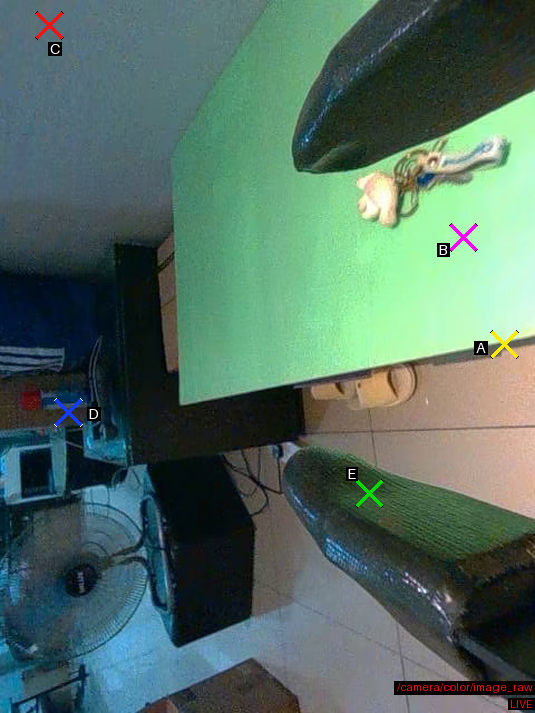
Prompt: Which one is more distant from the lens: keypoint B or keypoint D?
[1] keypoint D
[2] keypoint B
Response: 1

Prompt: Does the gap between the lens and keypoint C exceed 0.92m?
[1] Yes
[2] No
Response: 2

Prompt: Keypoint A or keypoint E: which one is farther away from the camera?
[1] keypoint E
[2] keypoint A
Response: 2

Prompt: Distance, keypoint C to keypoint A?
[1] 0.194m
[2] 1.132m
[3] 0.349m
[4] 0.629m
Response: 4

